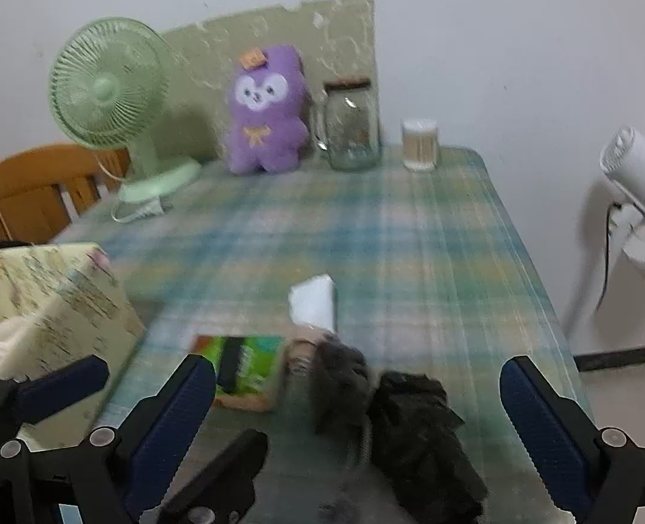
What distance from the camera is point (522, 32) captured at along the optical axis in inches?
18.67

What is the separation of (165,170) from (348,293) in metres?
0.496

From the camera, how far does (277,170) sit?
0.595m

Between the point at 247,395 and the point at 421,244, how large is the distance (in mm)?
236

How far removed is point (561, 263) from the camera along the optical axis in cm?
71.9

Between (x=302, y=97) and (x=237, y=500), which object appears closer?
(x=237, y=500)

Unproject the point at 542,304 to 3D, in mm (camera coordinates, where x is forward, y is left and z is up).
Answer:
(276, -189, -37)

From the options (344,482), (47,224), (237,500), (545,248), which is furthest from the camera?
(47,224)

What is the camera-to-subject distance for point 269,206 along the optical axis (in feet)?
1.629

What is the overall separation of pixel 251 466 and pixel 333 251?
0.944 feet

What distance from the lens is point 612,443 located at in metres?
0.057

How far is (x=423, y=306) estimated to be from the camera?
11.80 inches

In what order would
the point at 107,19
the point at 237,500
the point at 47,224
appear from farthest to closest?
the point at 47,224 → the point at 107,19 → the point at 237,500

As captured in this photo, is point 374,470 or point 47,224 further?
point 47,224

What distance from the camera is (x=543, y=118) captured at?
554mm

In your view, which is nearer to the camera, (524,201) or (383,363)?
(383,363)

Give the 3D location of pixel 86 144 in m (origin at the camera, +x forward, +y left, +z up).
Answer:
(0.498, 0.397, 0.190)

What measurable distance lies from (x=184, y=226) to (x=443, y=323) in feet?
1.201

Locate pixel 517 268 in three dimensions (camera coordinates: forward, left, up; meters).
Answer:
(0.321, -0.188, -0.007)

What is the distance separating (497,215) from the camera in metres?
0.407

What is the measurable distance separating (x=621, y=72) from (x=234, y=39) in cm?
74.1

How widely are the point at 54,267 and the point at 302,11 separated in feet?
1.788

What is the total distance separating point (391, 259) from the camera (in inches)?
14.16
